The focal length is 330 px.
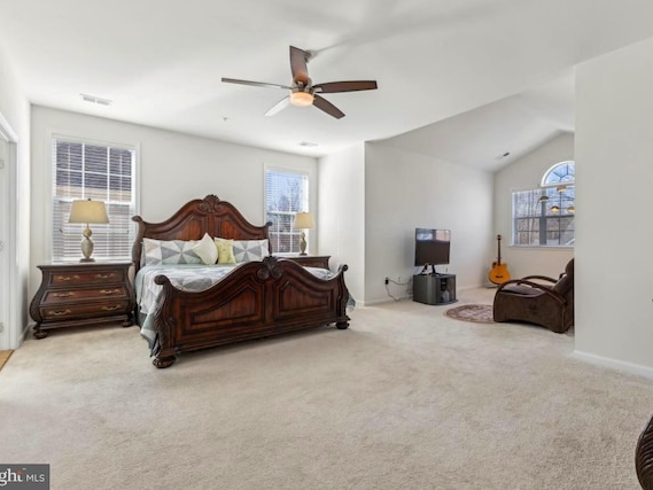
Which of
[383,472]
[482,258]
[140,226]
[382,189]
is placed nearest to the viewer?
[383,472]

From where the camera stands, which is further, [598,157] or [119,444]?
[598,157]

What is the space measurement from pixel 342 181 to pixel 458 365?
377 cm

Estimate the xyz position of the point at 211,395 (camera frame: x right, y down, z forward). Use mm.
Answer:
(-779, 1026, 2311)

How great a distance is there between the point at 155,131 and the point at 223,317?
3.14m

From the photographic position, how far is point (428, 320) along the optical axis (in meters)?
4.39

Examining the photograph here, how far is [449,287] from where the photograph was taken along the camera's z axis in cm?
565

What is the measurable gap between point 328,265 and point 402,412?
393cm

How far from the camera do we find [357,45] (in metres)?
2.78

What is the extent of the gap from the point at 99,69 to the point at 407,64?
2.86m

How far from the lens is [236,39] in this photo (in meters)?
2.71

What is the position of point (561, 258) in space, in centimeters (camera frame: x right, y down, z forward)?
(472, 28, 655)

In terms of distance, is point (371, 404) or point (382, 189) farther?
point (382, 189)

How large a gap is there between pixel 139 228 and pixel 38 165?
126cm

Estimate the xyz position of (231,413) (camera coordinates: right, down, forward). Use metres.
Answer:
(-0.58, 1.03, 2.06)

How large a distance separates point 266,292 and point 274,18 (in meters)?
2.38

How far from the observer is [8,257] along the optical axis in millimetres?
3312

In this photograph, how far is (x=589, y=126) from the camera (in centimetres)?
288

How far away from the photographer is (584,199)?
2.90 metres

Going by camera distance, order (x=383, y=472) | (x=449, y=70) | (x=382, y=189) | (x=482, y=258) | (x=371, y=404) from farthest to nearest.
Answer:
(x=482, y=258)
(x=382, y=189)
(x=449, y=70)
(x=371, y=404)
(x=383, y=472)

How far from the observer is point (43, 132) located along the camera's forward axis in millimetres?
4111

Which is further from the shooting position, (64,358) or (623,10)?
(64,358)

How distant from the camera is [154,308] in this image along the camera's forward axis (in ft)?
9.63
